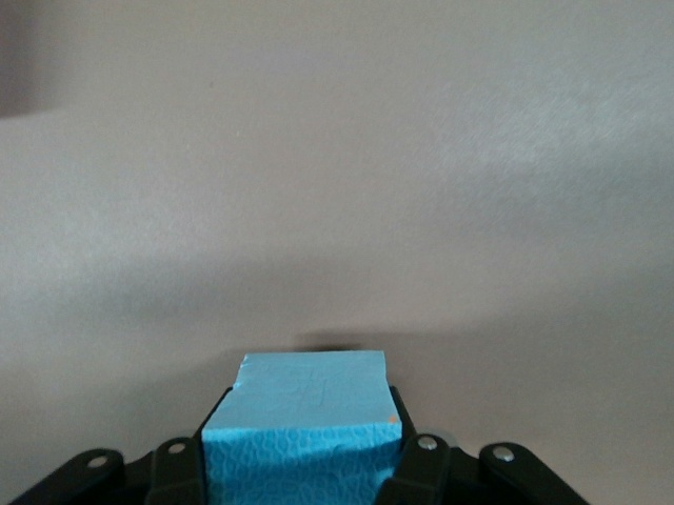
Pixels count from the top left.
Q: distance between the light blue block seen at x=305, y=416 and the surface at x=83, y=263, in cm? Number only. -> 15.0
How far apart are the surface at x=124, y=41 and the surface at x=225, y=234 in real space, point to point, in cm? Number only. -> 10.3
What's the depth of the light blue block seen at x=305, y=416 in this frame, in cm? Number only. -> 11.9
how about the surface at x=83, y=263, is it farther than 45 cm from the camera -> nope
